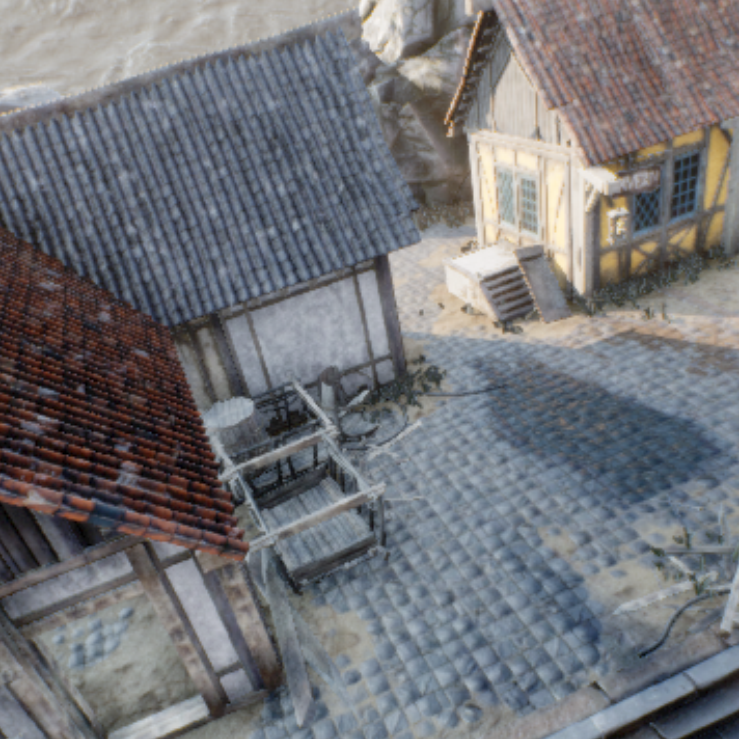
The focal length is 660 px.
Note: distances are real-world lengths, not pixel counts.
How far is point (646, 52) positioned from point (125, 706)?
14223mm

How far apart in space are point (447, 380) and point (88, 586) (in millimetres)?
8133

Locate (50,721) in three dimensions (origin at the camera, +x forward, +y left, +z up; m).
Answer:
(6.06, 3.16, -3.49)

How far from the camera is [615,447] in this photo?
33.7 feet

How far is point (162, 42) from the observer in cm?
5547

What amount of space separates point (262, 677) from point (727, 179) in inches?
521

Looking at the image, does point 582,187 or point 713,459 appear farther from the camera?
point 582,187

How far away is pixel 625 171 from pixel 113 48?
2159 inches

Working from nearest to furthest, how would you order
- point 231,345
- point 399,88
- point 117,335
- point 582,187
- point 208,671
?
point 208,671
point 117,335
point 231,345
point 582,187
point 399,88

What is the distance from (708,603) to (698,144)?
9552 mm

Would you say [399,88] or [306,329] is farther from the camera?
[399,88]

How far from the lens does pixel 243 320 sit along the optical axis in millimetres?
11239

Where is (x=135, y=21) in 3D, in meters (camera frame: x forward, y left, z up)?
(59.01, 20.61, 29.96)

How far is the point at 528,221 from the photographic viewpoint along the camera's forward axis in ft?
49.7

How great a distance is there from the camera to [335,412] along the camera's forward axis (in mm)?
11243

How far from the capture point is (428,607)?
8.22 metres

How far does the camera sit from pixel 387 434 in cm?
1155

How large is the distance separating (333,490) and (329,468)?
1.50 ft

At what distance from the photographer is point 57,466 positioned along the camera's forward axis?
490 centimetres

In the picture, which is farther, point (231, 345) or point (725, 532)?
point (231, 345)

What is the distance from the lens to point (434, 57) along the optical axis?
19767 mm

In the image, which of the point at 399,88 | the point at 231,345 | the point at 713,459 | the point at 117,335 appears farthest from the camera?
the point at 399,88

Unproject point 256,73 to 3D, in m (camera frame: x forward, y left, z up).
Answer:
(11.06, 1.89, 4.73)
